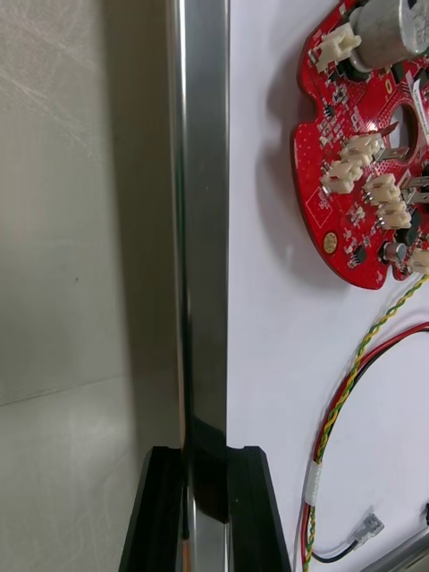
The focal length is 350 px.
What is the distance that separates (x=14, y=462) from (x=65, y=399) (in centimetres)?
2.2

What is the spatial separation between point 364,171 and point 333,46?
40 millimetres

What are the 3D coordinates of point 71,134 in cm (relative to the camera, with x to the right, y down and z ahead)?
(-3.2, -3.5, 8.1)

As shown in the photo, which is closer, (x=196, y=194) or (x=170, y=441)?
(x=196, y=194)

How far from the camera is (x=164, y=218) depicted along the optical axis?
97mm

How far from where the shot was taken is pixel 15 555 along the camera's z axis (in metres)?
0.10

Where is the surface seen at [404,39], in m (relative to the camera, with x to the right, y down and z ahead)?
(0.052, -0.065, 0.093)

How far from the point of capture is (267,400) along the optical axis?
136 mm

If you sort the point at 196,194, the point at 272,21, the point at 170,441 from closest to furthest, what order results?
the point at 196,194 → the point at 272,21 → the point at 170,441

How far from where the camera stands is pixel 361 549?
21.0 cm

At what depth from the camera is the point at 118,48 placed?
8.1 cm

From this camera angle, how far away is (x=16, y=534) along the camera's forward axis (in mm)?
103

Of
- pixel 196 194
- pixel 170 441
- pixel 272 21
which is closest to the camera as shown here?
pixel 196 194

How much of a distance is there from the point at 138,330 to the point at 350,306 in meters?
0.09

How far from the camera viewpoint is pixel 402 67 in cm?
11.6

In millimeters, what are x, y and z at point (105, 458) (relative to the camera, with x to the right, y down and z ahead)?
(-32, 54, 110)

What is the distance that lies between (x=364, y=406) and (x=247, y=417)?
6.9 centimetres

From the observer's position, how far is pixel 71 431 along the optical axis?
10.2 cm

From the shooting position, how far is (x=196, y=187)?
0.07 m

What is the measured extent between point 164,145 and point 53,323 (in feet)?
0.18

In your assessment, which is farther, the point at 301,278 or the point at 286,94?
the point at 301,278

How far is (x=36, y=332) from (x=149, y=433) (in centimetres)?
5.0

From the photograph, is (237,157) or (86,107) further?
(237,157)
